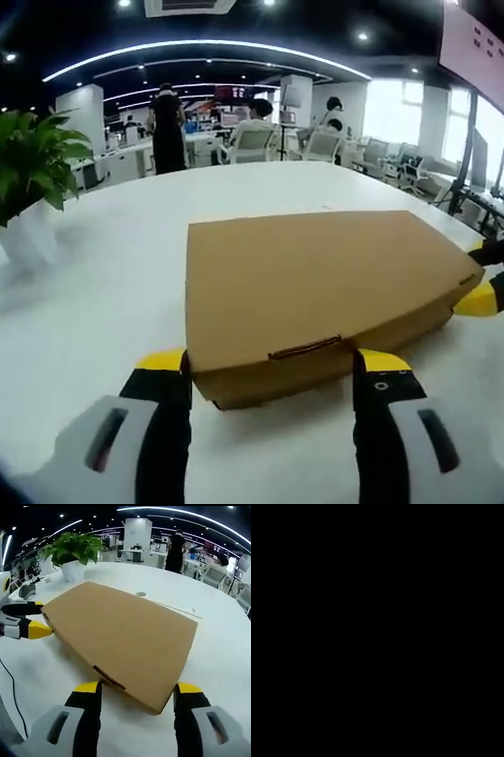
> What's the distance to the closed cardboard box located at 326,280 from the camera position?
approximately 139 mm
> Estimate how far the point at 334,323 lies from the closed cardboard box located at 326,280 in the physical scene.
approximately 36 mm
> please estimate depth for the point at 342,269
approximately 147 mm
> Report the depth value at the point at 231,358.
approximately 96 mm
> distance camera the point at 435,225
approximately 445 mm
